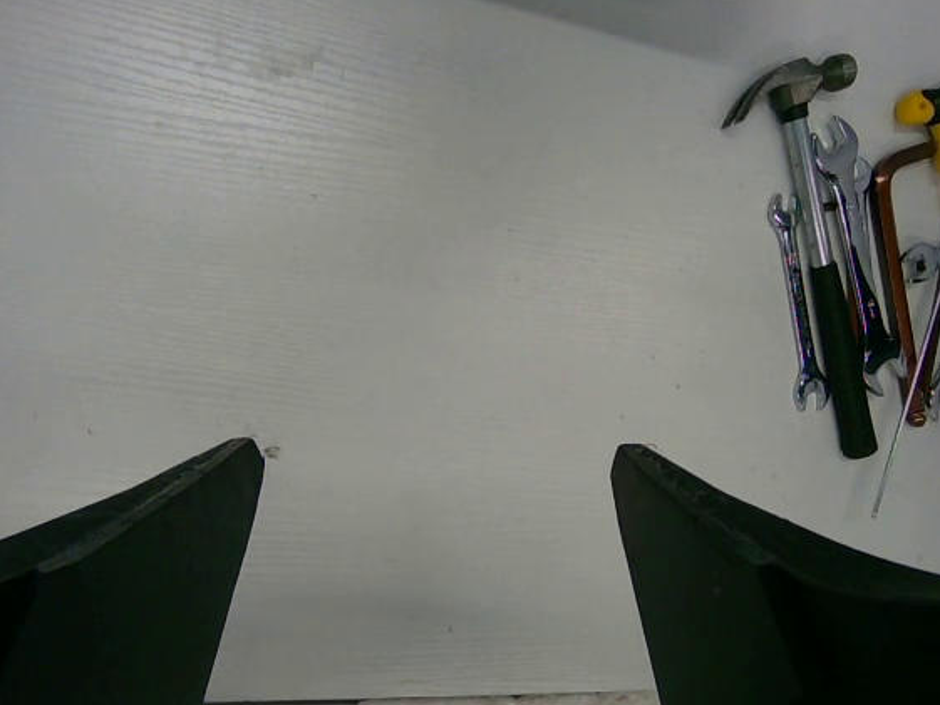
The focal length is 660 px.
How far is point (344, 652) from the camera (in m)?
0.355
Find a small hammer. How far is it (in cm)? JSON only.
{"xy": [790, 86], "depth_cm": 35.8}
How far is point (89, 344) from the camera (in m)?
0.305
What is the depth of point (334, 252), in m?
0.327
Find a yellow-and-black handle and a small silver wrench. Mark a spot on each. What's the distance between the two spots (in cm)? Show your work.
Yellow-and-black handle: pixel (934, 109), depth ≈ 38.9 cm
Small silver wrench: pixel (811, 382), depth ≈ 40.4 cm
Difference across the image ≈ 17.8 cm
Depth difference = 40.4 - 38.9 = 1.5 cm
Total distance = √(difference across the image² + depth difference²) = √(17.8² + 1.5²) = 17.9 cm
